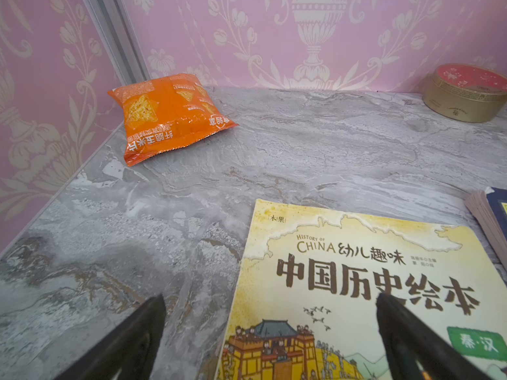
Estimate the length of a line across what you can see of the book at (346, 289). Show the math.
Physical size: about 19.3 cm
Opposite edges: (235, 289), (506, 289)
Size in the image = 506 - 235 = 271 px
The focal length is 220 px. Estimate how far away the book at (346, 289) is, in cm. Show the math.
Distance from the camera = focal length * physical size / size in the image = 220 * 19.3 / 271 = 15.7 cm
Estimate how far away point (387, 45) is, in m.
0.360
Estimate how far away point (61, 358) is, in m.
0.135
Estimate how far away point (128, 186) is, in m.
0.232
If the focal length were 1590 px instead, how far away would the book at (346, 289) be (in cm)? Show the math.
Distance from the camera = focal length * physical size / size in the image = 1590 * 19.3 / 271 = 113.2 cm
